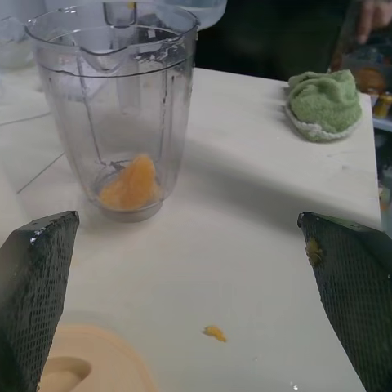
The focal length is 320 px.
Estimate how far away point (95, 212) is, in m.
0.338
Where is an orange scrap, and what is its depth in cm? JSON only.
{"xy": [213, 331], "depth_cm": 24.1}
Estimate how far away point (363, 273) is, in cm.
6.9
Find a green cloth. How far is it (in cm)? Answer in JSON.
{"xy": [323, 102], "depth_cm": 44.1}
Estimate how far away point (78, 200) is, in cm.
35.1
